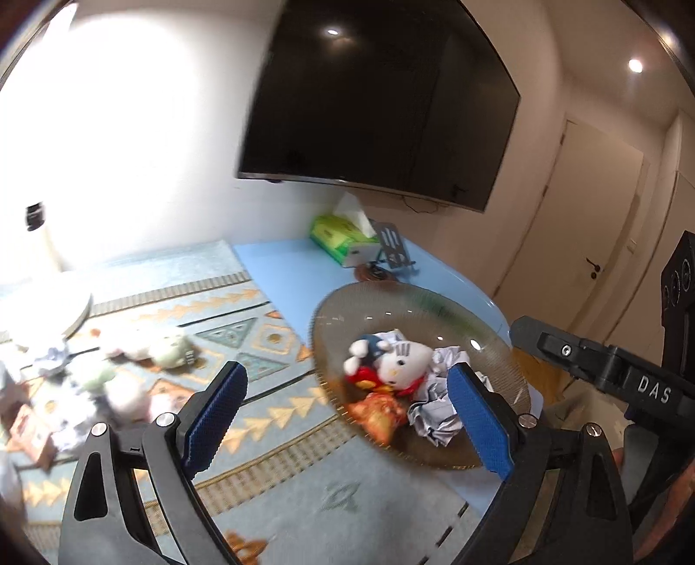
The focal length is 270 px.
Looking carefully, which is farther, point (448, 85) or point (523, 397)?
point (448, 85)

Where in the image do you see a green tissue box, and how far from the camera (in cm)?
[343,237], 52.4 cm

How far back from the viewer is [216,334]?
0.297 m

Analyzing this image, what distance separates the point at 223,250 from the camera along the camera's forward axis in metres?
0.441

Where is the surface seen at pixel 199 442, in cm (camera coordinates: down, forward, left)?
(4.6, 6.2, 4.4)

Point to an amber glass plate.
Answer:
[391,295]

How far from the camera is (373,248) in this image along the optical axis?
55.3cm

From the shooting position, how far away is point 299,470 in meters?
0.195

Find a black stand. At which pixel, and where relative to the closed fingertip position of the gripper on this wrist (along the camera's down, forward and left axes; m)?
[393, 247], offset (-0.115, 0.361, -0.092)

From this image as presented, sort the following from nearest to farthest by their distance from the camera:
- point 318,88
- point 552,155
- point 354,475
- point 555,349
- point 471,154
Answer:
1. point 555,349
2. point 354,475
3. point 318,88
4. point 471,154
5. point 552,155

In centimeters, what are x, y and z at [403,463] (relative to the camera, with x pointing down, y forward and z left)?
(17.3, 22.2, -5.9)

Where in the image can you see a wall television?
[377,100]

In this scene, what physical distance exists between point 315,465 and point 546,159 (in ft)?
7.709

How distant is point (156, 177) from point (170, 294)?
18.7 centimetres

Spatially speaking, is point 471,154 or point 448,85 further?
point 471,154

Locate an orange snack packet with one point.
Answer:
[376, 415]

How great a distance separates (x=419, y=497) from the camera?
0.191 m

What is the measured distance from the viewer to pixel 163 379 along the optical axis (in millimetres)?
221

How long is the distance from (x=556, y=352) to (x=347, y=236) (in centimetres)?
45.7

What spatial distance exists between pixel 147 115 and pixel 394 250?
48.8 centimetres

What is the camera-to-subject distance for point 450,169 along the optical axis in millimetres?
632

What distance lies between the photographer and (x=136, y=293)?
300mm

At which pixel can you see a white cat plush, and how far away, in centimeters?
(404,360), 26.0 centimeters
